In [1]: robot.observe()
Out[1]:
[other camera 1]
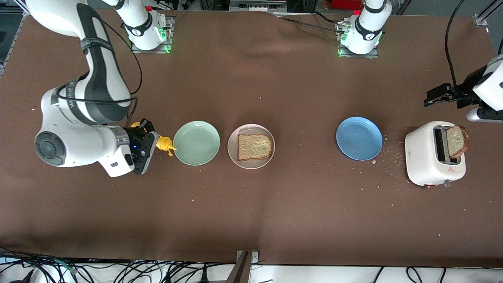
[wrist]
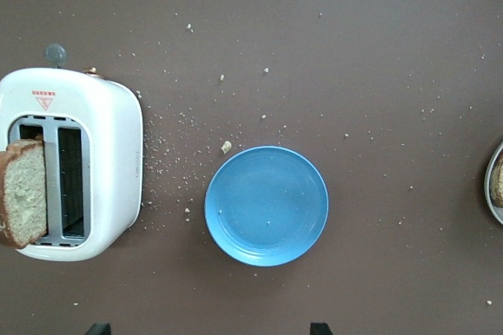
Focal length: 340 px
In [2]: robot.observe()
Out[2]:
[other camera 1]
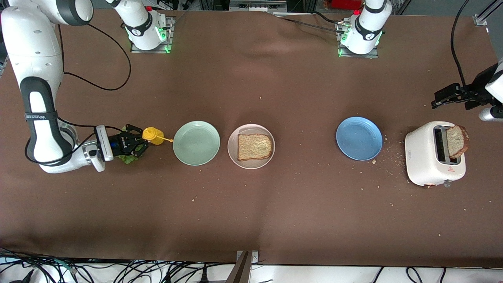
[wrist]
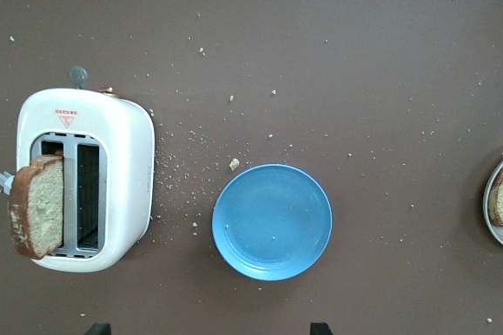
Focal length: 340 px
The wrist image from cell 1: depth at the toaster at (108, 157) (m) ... 0.38
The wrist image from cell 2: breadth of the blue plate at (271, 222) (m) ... 0.20
